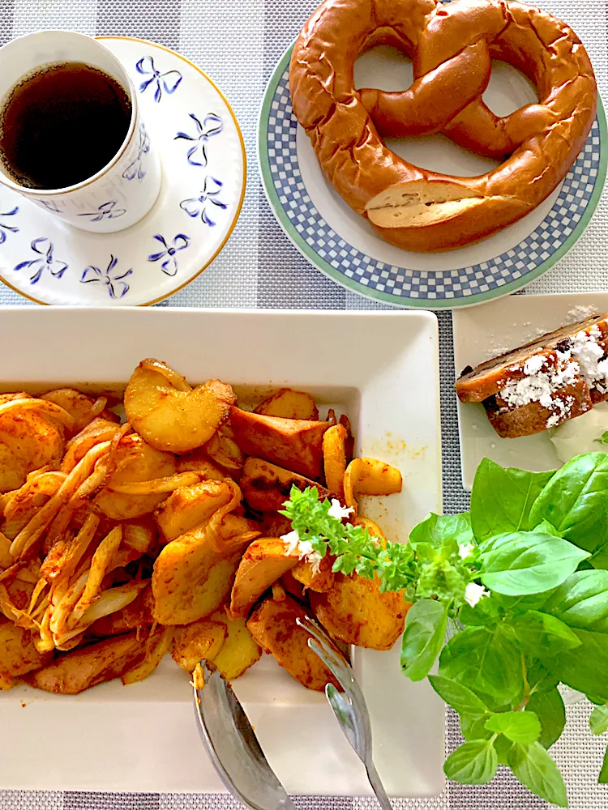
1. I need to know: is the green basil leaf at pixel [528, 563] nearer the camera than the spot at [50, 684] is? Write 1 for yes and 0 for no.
1
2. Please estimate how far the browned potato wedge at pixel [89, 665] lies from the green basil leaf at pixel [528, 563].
29.1cm.
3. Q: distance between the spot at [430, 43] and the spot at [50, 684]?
48.7cm.
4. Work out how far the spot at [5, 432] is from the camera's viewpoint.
66.2cm.
